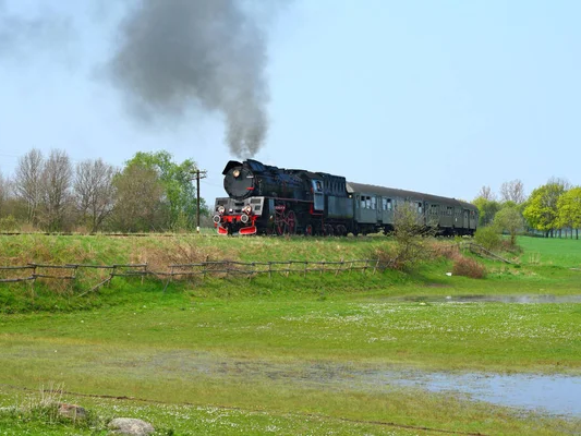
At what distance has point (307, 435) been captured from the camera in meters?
12.2

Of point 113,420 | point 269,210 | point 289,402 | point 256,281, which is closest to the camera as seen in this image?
point 113,420

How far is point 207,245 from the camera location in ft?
139

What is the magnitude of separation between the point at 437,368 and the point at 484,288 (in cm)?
3215

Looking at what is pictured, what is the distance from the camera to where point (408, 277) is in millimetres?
52316

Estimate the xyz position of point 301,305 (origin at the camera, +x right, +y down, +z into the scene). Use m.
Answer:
(0.54, 4.32, 33.75)

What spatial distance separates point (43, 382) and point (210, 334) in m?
10.1

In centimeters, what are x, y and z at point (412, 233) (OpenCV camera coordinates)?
(947, 123, 5315)

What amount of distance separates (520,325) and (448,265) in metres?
33.6

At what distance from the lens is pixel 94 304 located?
3119cm

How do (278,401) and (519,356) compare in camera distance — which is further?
(519,356)

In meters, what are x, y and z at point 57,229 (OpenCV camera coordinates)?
(-21.52, 1.06, 63.57)

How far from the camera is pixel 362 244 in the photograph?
5532 cm

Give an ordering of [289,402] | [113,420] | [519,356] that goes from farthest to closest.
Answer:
[519,356] > [289,402] > [113,420]

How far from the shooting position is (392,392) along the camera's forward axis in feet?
54.1

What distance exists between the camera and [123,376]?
1797 cm

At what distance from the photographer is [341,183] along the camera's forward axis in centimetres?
5974

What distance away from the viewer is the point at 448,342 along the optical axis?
23741mm

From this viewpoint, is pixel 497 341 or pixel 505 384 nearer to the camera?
pixel 505 384

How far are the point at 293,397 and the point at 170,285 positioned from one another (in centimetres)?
2096

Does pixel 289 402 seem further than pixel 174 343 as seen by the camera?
No

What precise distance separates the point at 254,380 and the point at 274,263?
78.8ft

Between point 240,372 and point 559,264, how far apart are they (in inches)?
2303
